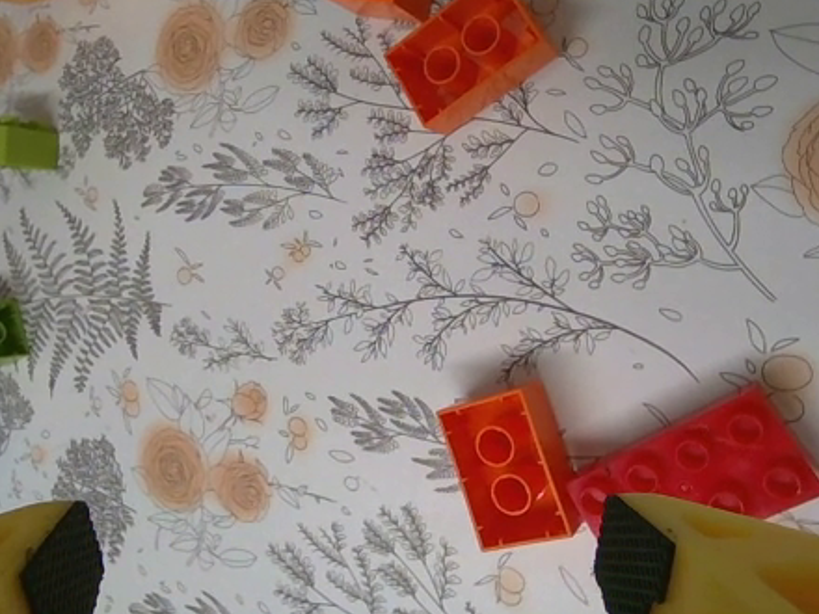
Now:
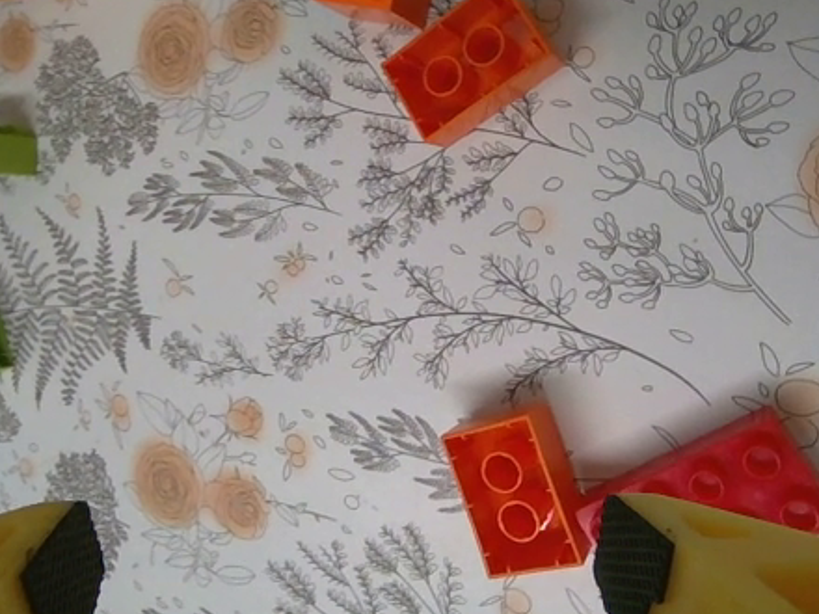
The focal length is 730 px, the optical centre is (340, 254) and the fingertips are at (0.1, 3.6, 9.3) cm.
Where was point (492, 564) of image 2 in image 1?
[485, 538]
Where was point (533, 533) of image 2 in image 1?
[525, 506]
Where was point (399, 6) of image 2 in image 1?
out of view
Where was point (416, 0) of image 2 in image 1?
out of view
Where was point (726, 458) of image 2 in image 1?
[713, 431]
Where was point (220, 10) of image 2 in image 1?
[235, 10]
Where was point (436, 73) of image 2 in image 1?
[435, 62]
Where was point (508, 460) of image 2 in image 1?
[501, 434]
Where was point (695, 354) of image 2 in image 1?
[684, 332]
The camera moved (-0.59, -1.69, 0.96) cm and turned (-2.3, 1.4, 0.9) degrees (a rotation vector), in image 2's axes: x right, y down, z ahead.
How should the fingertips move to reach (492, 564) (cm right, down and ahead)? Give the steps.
In image 1: (485, 538)
Lens distortion: small
Corrected for the turn = (485, 538) rotated by (2.3, -1.4, -0.9) degrees = (469, 501)
Parallax in y = 501 - 564 = -63 px
Pixels from centre = 501 - 254 = 247 px
Depth = (focal length · move down - pixels from centre · move ahead) / parallax = (730 · (-1.69) - 247 · 0.96) / (-63) = (-1233.7 - 237.12) / (-63) = -1470.82 / (-63) = 23.3 cm
Right of the camera = (x - centre x) · depth / focal length = (492 - 340) · 23.3 / 730 = 4.9 cm
Down from the camera = (y - centre y) · depth / focal length = (564 - 254) · 23.3 / 730 = 9.9 cm
From the fingertips = (right, down, depth) - fingertips = (4.9, 9.9, 23.3) - (0.1, 3.6, 9.3) = (4.8, 6.3, 14.0) cm
Between the fingers? no
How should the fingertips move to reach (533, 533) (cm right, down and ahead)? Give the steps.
In image 1: (525, 506)
Lens distortion: small
Corrected for the turn = (525, 506) rotated by (2.3, -1.4, -0.9) degrees = (508, 470)
Parallax in y = 470 - 533 = -63 px
Pixels from centre = 470 - 254 = 216 px
Depth = (focal length · move down - pixels from centre · move ahead) / parallax = (730 · (-1.69) - 216 · 0.96) / (-63) = (-1233.7 - 207.36) / (-63) = -1441.06 / (-63) = 22.9 cm
Right of the camera = (x - centre x) · depth / focal length = (533 - 340) · 22.9 / 730 = 6.1 cm
Down from the camera = (y - centre y) · depth / focal length = (533 - 254) · 22.9 / 730 = 8.8 cm
From the fingertips = (right, down, depth) - fingertips = (6.1, 8.8, 22.9) - (0.1, 3.6, 9.3) = (6.0, 5.2, 13.6) cm
Between the fingers? no
